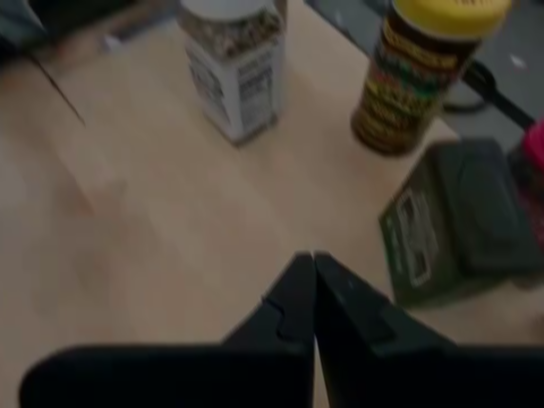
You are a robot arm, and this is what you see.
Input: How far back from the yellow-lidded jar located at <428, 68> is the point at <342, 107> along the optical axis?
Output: 0.086 m
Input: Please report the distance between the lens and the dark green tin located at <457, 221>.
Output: 0.130 m
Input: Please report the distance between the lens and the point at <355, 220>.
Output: 0.218 m
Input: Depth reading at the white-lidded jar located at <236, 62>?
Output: 0.175 m
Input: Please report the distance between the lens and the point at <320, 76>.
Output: 0.265 m
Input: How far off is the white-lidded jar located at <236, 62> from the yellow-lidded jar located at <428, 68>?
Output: 0.090 m
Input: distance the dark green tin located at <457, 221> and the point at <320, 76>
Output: 0.170 m
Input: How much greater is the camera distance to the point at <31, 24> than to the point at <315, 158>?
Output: 0.230 m
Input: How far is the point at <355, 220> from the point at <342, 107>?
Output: 0.084 m
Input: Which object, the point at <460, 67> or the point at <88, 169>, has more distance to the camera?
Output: the point at <88, 169>
